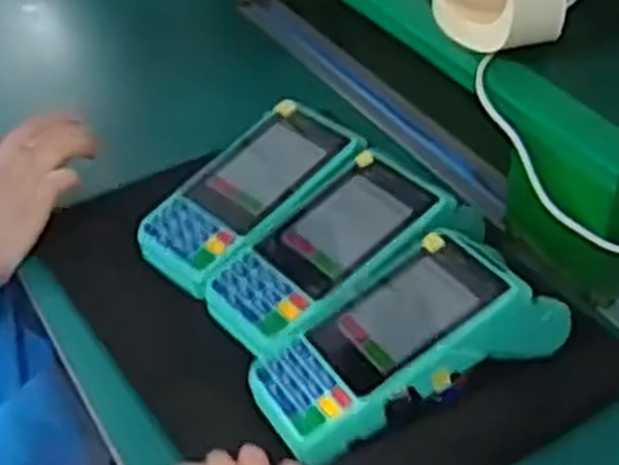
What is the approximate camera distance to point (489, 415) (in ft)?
1.71

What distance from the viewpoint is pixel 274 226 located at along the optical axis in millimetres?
593

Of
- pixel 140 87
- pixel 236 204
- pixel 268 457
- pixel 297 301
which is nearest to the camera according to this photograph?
pixel 268 457

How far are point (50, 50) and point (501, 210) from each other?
2.565ft

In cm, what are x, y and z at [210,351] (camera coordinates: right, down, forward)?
(-5.8, 6.9, 55.8)

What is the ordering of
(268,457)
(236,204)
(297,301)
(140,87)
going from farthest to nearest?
(140,87), (236,204), (297,301), (268,457)

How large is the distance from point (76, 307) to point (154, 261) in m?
0.07

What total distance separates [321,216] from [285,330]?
8.2 cm

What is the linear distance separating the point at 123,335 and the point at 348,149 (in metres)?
0.19

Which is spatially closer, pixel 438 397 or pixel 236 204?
pixel 438 397

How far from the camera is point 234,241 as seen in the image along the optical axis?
59.4cm

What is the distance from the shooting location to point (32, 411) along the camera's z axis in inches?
26.66

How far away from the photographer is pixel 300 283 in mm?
565

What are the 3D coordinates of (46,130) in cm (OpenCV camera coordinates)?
(-18.4, -7.1, 68.2)

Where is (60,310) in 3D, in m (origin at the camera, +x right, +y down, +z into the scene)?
(-0.165, 0.052, 0.640)

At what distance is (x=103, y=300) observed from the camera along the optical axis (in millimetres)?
631

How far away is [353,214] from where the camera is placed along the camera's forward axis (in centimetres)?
58.3

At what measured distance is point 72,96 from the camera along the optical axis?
1264 mm

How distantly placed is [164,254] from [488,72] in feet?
0.78

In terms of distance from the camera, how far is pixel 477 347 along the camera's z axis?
0.50 metres

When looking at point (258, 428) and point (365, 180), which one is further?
point (365, 180)

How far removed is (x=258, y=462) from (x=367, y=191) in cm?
18.5
